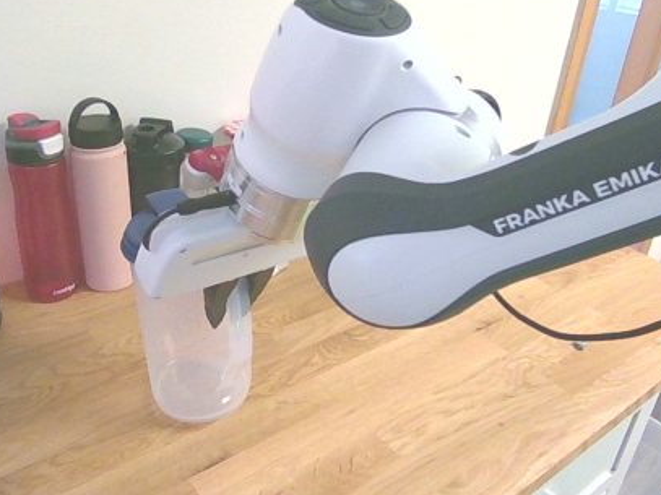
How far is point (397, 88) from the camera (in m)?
0.385
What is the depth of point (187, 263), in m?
0.477
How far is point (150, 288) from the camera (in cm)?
48.0
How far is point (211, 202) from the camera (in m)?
0.457
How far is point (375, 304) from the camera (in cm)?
34.6
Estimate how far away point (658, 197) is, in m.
0.287
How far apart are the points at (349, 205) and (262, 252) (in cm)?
19.2
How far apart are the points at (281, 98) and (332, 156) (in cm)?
5.2
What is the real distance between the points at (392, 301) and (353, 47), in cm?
14.4
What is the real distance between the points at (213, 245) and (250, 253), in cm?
4.6
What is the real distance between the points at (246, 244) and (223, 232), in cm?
3.8
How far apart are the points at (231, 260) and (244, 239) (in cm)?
2.6
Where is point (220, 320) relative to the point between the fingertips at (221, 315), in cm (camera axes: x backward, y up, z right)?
1.9, -0.1, 0.1
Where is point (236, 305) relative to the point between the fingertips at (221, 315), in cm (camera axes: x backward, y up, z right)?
1.8, 1.2, 1.6
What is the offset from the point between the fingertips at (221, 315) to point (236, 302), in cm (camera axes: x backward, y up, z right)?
1.9, 1.5, 1.6
